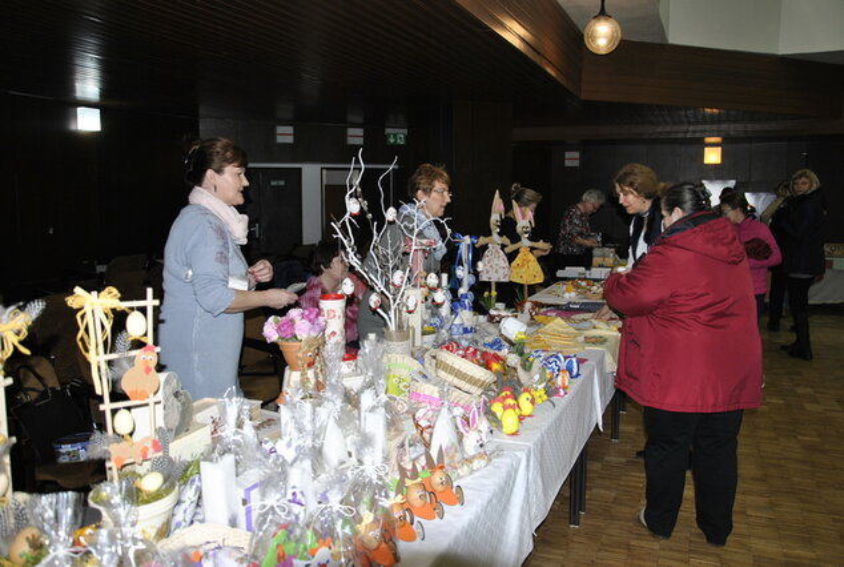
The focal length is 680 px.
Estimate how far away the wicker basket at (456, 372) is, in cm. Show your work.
Edge pixels: (424, 355), (492, 385)
Real span ≈ 24.5 cm
Apparent span = √((492 − 424)² + (385 − 355)²) = 74 px
Distance from the camera = focal length × real span ÷ apparent span = 680 × 24.5 ÷ 74 = 225.1 cm
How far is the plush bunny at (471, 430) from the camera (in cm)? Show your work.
Edge pixels: (472, 403), (483, 452)
Real span ≈ 14.8 cm
Apparent span = √((483 − 472)² + (452 − 403)²) = 50 px
Distance from the camera = focal length × real span ÷ apparent span = 680 × 14.8 ÷ 50 = 201.3 cm
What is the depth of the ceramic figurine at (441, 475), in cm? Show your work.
Edge pixels: (426, 450), (454, 506)
Real span ≈ 15.1 cm
Apparent span = √((454 − 426)² + (506 − 450)²) = 63 px
Distance from the camera = focal length × real span ÷ apparent span = 680 × 15.1 ÷ 63 = 163.0 cm
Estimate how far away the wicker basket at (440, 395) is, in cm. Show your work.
Edge pixels: (409, 387), (482, 401)
Real span ≈ 23.9 cm
Apparent span = √((482 − 409)² + (401 − 387)²) = 74 px
Distance from the camera = focal length × real span ÷ apparent span = 680 × 23.9 ÷ 74 = 219.6 cm
